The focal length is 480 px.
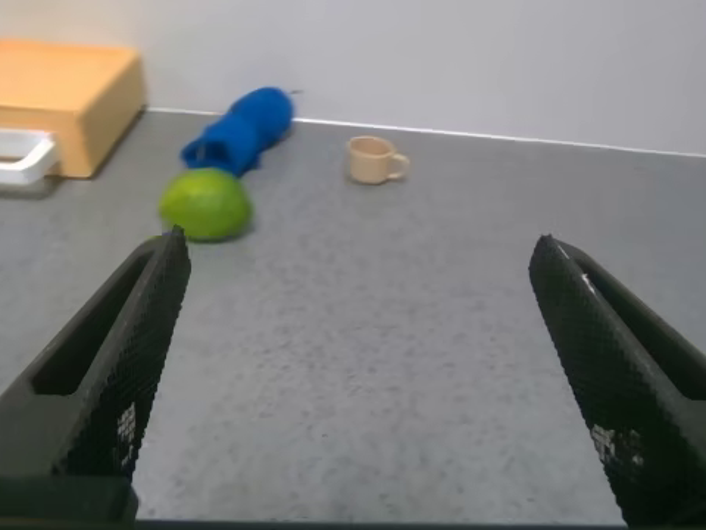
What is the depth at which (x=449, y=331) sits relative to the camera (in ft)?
1.281

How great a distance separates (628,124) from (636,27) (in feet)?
0.443

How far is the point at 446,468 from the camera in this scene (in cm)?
29.7

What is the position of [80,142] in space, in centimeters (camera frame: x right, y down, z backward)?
(-27.7, -12.5, -46.7)

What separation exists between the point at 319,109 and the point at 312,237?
11.07 inches

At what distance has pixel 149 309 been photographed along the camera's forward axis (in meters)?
0.093

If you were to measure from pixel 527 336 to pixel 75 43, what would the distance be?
0.644 m

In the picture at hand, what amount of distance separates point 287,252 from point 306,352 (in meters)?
0.121

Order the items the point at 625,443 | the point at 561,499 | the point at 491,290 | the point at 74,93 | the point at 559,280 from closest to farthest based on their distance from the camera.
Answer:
the point at 625,443
the point at 559,280
the point at 561,499
the point at 491,290
the point at 74,93

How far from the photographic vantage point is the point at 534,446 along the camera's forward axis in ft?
1.041

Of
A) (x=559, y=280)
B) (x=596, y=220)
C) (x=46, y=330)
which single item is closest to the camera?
(x=559, y=280)

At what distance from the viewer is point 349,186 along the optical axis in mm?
555

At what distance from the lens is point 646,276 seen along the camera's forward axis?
0.483m

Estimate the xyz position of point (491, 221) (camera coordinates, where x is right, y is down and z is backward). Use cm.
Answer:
(15.0, -4.7, -52.9)

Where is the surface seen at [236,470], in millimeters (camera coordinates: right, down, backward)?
(-69, 122, -277)

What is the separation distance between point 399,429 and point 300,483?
75 mm

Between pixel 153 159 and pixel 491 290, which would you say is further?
pixel 153 159

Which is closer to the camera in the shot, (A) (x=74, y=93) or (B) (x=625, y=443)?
(B) (x=625, y=443)

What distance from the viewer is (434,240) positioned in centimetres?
48.8

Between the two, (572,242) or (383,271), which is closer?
(383,271)

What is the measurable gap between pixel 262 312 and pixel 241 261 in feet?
0.224

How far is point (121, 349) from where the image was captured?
0.264ft

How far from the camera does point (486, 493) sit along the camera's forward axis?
28.8cm
